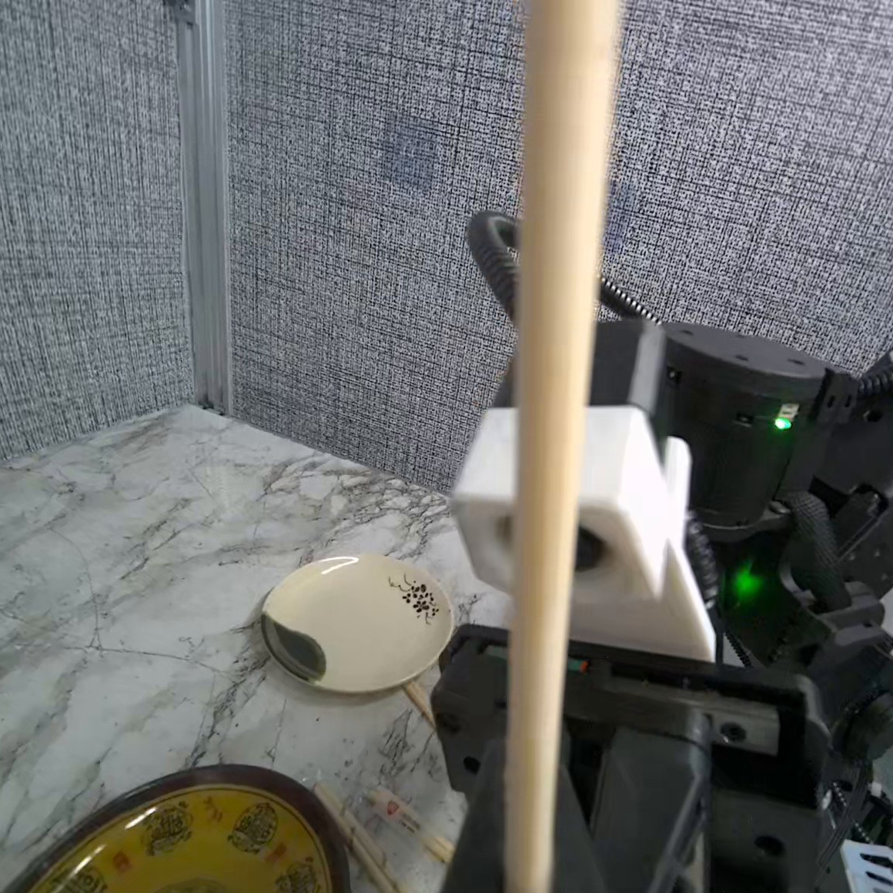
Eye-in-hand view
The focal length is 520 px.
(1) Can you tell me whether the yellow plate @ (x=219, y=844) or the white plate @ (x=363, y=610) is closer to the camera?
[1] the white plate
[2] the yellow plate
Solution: [2]
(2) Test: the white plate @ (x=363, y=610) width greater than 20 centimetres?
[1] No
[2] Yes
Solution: [1]
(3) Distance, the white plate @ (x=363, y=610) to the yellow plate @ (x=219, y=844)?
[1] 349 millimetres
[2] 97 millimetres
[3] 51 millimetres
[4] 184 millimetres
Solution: [4]
